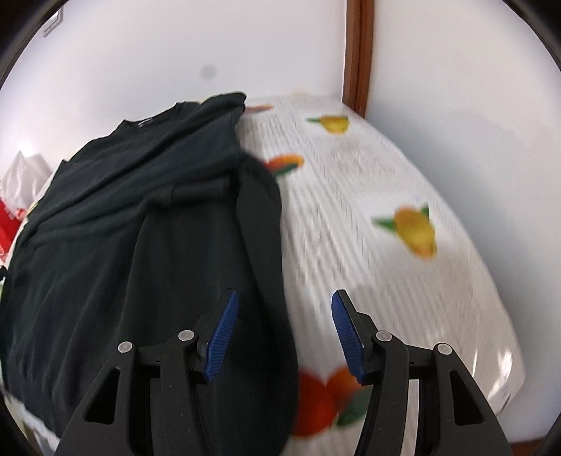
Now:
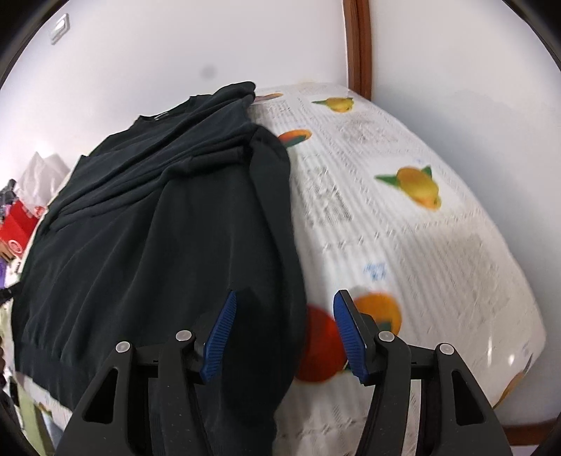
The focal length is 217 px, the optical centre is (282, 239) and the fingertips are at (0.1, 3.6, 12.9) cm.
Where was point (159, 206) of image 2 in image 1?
[139, 243]
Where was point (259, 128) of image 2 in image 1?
[248, 157]
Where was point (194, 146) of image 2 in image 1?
[177, 171]
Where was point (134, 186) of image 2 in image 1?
[114, 210]
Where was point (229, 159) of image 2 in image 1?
[214, 194]
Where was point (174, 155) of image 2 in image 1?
[155, 179]
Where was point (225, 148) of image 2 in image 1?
[210, 177]
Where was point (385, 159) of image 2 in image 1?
[381, 195]
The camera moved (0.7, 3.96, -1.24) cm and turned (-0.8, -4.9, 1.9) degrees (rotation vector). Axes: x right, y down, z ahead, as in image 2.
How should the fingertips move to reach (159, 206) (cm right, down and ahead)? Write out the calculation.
Match in image 1: (139, 243)
Lens distortion: too large to triangulate
Depth by eye ≈ 17.8 cm
Right of the camera ≈ -11.6 cm
Down from the camera ≈ -3.1 cm
Offset = (right, down, depth) - fingertips = (-11.6, -3.1, 17.8) - (0.1, 3.6, 12.9) = (-11.7, -6.7, 4.9) cm
Between the fingers? no
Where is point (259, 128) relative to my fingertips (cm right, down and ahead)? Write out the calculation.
Match in image 1: (248, 157)
Lens distortion: too large to triangulate
Depth by eye ≈ 23.0 cm
Right of the camera ≈ -2.7 cm
Down from the camera ≈ -13.0 cm
Offset = (right, down, depth) - fingertips = (-2.7, -13.0, 23.0) - (0.1, 3.6, 12.9) = (-2.8, -16.6, 10.1) cm
Between the fingers? no
